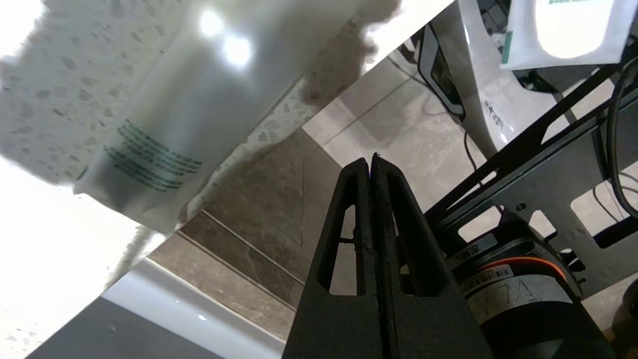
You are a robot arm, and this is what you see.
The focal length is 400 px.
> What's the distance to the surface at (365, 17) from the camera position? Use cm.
Roughly 12 cm from the viewpoint.
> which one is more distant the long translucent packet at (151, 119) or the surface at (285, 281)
The surface at (285, 281).
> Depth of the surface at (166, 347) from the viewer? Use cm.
It's 60 cm away.
